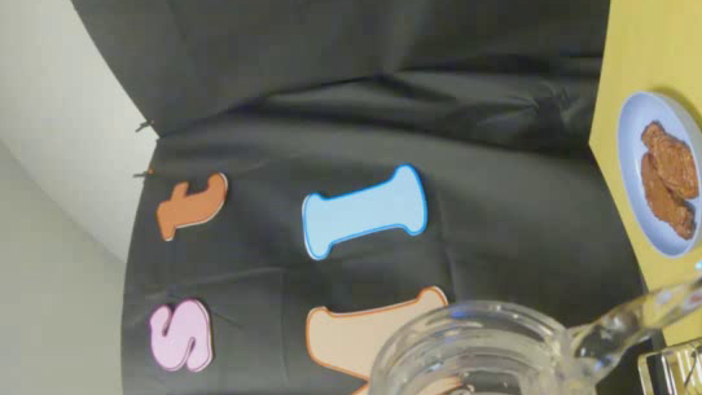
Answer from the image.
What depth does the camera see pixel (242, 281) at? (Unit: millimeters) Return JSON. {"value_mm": 958}
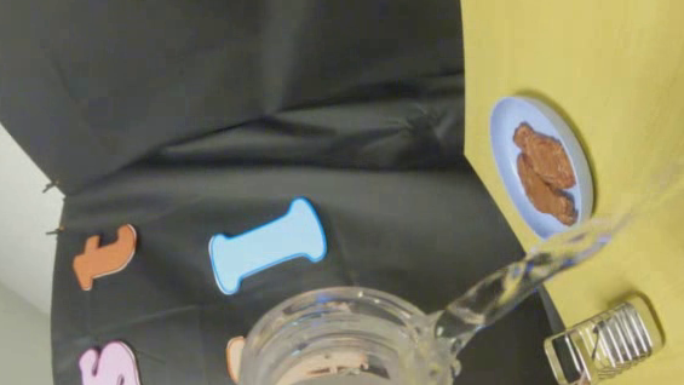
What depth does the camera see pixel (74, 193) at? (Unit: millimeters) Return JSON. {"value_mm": 1394}
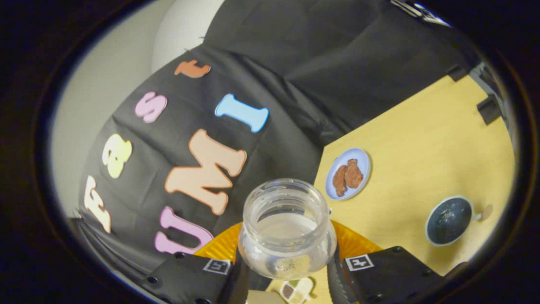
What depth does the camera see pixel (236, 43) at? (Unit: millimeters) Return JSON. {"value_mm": 967}
